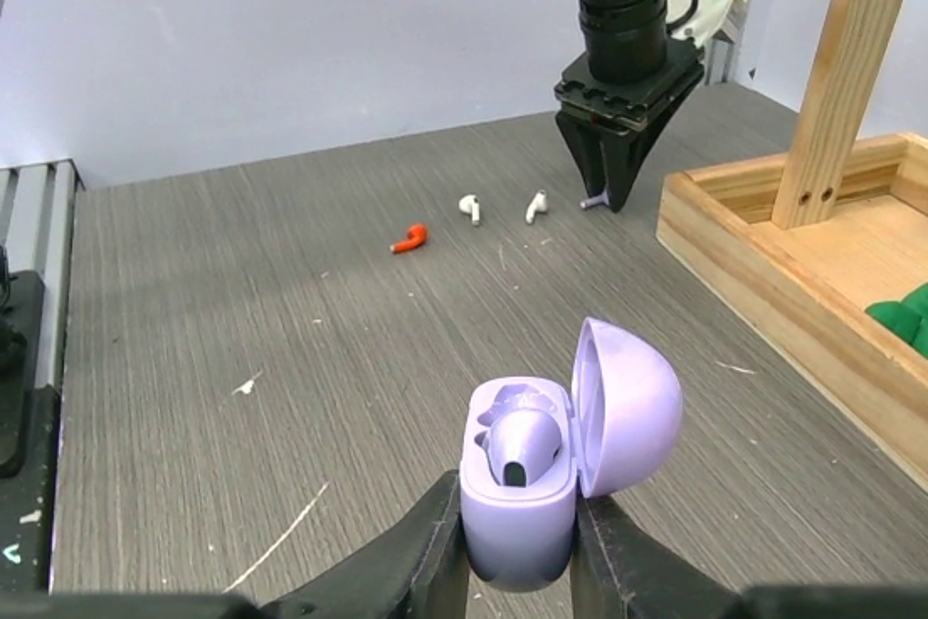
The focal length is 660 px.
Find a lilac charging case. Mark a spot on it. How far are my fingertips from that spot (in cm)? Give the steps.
Where the fingertips would meet: at (519, 487), depth ~ 14.9 cm
Lilac charging case: at (543, 443), depth ~ 11.3 cm
Ahead = object depth - fingertip depth = 11.3 - 14.9 = -3.6 cm
Right of the fingertips ~ 0.5 cm
Down from the fingertips ~ -1.2 cm
Distance = sqrt(ahead**2 + right**2 + down**2) = sqrt((-3.6)**2 + 0.5**2 + (-1.2)**2) = 3.8 cm
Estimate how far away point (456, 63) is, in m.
0.68
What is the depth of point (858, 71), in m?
0.44
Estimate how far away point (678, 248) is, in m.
0.48
